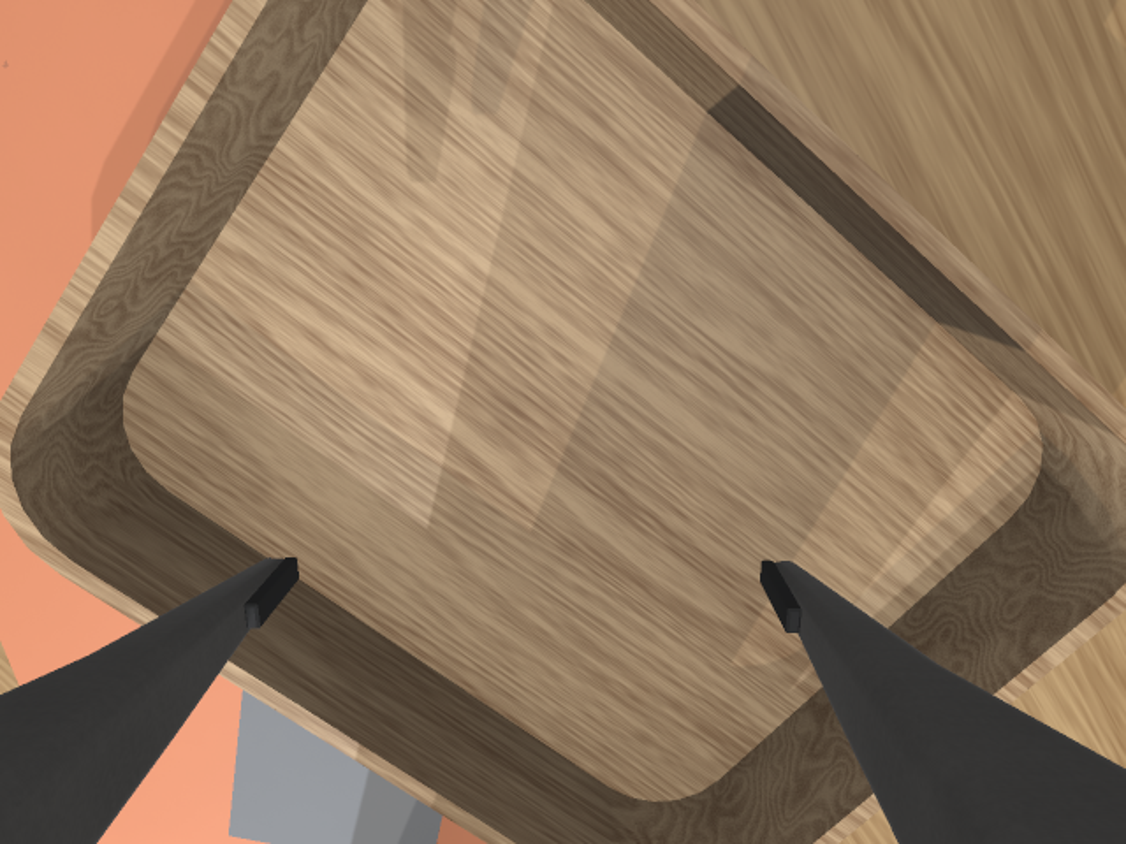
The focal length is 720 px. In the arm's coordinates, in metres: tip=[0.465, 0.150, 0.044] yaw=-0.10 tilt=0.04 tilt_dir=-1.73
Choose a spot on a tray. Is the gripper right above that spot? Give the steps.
Tray: at (556, 414)
Going straight down, the gripper lands at: (544, 454)
Offset right in the picture ≈ 0.004 m
Offset up in the picture ≈ 0.012 m
Picture right, in the arm's axes = (cos(yaw), sin(yaw)) = (cos(-0.10), sin(-0.10)) = (0.995, -0.100)
Picture up, in the arm's axes = (-sin(yaw), cos(yaw)) = (0.100, 0.995)
Move = offset right × picture right + offset up × picture up = 0.004 × (0.995, -0.100) + 0.012 × (0.100, 0.995) = (0.005, 0.012) m
Target = tip + move = (0.465, 0.150) + (0.005, 0.012) = (0.470, 0.162) m
Length of the move = √(0.005² + 0.012²) = 0.013 m
Lined up (within 0.02 m)? 0.013 < 0.02, so yes
